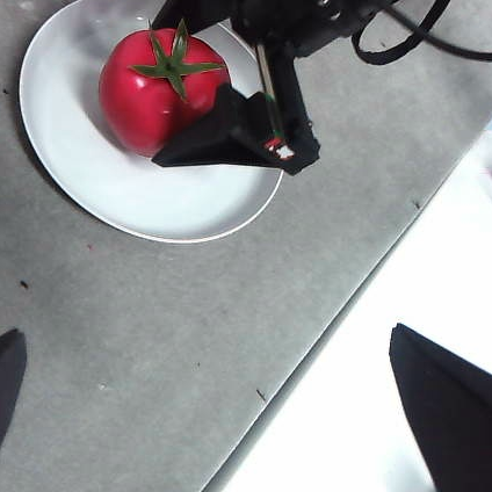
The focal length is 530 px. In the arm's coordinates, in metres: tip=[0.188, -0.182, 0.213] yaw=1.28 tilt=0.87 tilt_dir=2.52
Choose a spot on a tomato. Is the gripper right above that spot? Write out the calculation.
Tomato: at (149, 92)
Going straight down, the gripper lands at: (84, 416)
Offset right in the picture ≈ 0.008 m
Offset up in the picture ≈ 0.167 m
Picture right, in the arm's axes = (cos(yaw), sin(yaw)) = (cos(1.28), sin(1.28)) = (0.287, 0.958)
Picture up, in the arm's axes = (-sin(yaw), cos(yaw)) = (-0.958, 0.287)
Move = offset right * picture right + offset up * picture up = 0.008 * (0.287, 0.958) + 0.167 * (-0.958, 0.287) = (-0.158, 0.056) m
New position = tip + move = (0.188, -0.182) + (-0.158, 0.056) = (0.030, -0.126) m
Length of the move = sqrt((-0.158)^2 + 0.056^2) = 0.168 m
Lined up (within 0.02 m)? 0.168 >= 0.02, so no
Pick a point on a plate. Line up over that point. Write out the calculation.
Plate: at (73, 156)
Going straight down, the gripper lands at: (84, 416)
Offset right in the picture ≈ -0.025 m
Offset up in the picture ≈ 0.149 m
Picture right, in the arm's axes = (cos(yaw), sin(yaw)) = (cos(1.28), sin(1.28)) = (0.287, 0.958)
Picture up, in the arm's axes = (-sin(yaw), cos(yaw)) = (-0.958, 0.287)
Move = offset right * picture right + offset up * picture up = -0.025 * (0.287, 0.958) + 0.149 * (-0.958, 0.287) = (-0.150, 0.019) m
New position = tip + move = (0.188, -0.182) + (-0.150, 0.019) = (0.038, -0.163) m
Length of the move = sqrt((-0.150)^2 + 0.019^2) = 0.151 m
Lined up before the move (within 0.02 m)? 0.151 >= 0.02, so no
